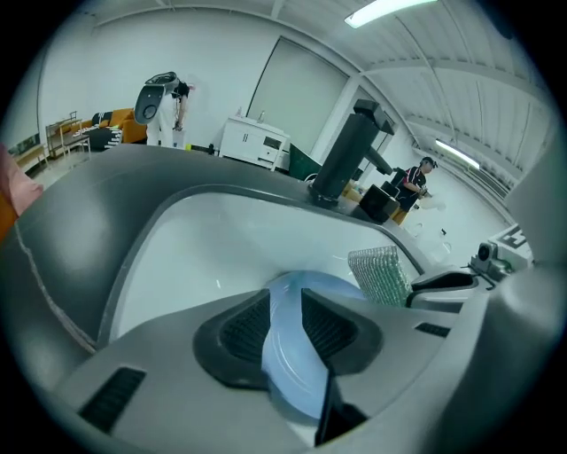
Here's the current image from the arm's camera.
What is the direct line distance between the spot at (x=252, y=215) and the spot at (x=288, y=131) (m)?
2.805 m
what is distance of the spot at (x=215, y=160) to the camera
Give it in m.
The depth is 0.185 m.
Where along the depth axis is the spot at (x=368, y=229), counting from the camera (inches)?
Roughly 10.4 in from the viewpoint.
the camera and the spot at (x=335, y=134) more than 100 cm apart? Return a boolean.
true
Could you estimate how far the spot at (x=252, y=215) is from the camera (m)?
Estimated at 0.168 m.
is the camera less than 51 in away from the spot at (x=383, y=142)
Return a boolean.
false
